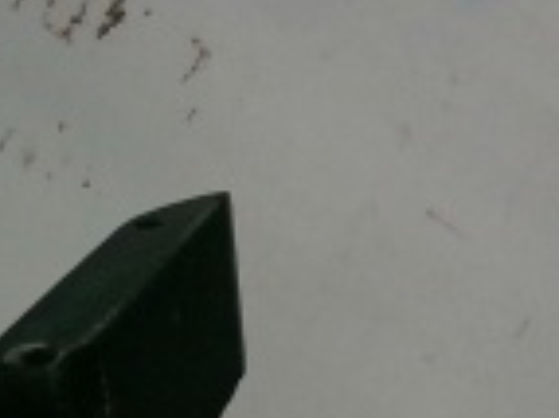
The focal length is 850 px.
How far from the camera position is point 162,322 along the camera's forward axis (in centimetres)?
8.5

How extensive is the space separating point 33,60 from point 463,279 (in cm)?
16.0

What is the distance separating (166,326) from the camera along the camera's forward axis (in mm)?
86

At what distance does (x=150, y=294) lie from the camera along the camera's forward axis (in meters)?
0.08

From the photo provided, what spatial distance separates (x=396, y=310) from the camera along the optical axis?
0.26m

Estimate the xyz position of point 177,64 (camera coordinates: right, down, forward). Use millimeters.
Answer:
(-31, -47, 289)

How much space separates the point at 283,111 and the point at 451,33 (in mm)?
59

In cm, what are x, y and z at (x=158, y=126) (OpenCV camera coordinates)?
(-3.7, -2.7, 28.9)

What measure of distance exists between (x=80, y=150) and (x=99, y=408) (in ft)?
0.76

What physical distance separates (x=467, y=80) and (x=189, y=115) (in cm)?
9.0

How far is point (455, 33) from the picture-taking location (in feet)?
0.86

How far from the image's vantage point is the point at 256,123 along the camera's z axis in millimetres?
280

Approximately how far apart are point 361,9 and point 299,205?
2.58 inches

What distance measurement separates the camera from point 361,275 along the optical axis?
0.27 metres

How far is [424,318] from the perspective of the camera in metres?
0.26

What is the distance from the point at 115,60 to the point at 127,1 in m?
0.02

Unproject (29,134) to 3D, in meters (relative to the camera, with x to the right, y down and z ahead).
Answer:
(-0.079, -0.025, 0.303)

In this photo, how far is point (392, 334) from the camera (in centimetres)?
26.1
